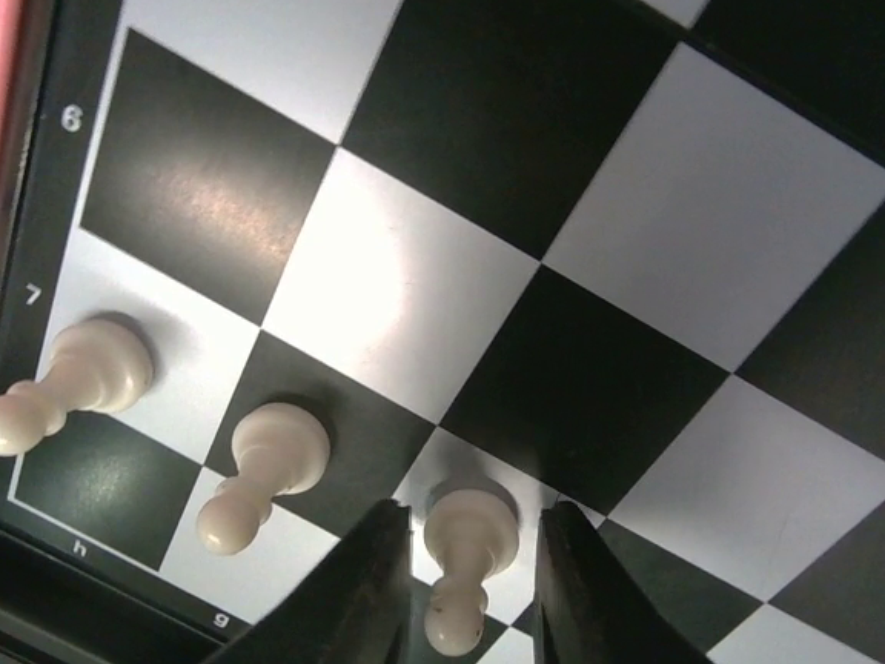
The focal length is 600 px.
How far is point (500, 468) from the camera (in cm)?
9.7
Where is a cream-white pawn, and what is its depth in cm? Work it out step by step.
Pixel: (280, 444)
Edges: (197, 526), (315, 418)
Apparent size = sqrt((315 - 197)^2 + (526 - 418)^2) = 160 px
Physical size ≈ 2.3 cm
Distance = focal length * physical size / apparent size = 600 * 2.3 / 160 = 8.6 cm
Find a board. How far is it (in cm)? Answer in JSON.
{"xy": [567, 237], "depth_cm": 8.1}
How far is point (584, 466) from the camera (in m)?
0.095
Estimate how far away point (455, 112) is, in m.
0.077
